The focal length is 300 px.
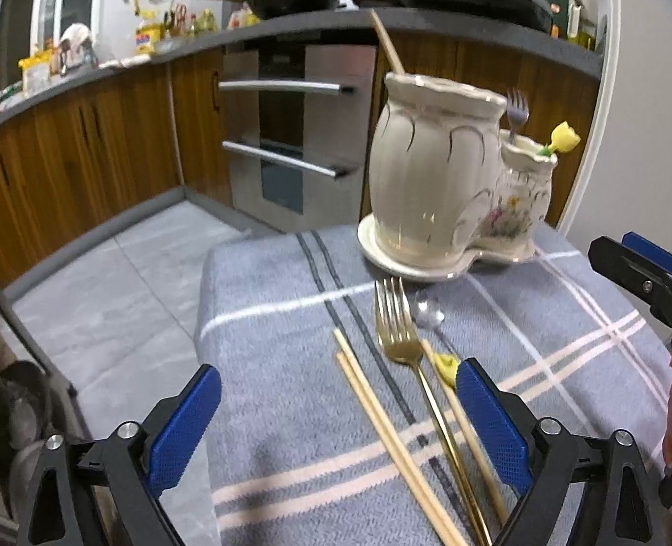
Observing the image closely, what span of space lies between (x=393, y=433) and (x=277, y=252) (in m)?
0.178

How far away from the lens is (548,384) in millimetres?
167

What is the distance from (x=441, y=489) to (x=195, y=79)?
4.354ft

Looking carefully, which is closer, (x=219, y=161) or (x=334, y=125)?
(x=334, y=125)

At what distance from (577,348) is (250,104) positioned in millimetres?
975

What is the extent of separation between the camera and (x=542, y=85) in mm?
348

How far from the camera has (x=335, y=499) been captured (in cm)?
11.7

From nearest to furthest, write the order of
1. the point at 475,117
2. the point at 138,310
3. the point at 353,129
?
1. the point at 475,117
2. the point at 353,129
3. the point at 138,310

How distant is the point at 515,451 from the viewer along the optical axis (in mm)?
60

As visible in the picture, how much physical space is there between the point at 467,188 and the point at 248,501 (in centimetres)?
21.5

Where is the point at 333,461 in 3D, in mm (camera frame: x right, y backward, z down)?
(-1, -133, 96)

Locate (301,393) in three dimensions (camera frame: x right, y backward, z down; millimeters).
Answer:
(-20, -164, 69)

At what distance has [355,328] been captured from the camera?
0.204 meters

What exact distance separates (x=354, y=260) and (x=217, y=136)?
1.007 metres

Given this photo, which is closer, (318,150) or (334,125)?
(334,125)

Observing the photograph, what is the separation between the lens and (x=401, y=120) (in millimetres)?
168

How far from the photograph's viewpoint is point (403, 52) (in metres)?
0.477

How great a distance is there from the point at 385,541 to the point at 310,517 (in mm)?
38

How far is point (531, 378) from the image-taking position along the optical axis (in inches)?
6.79

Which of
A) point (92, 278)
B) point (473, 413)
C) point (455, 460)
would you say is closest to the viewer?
point (473, 413)

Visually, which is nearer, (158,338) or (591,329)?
(591,329)

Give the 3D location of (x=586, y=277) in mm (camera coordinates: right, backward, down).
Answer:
(296, -267, 2)

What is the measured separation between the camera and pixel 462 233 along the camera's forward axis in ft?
0.665
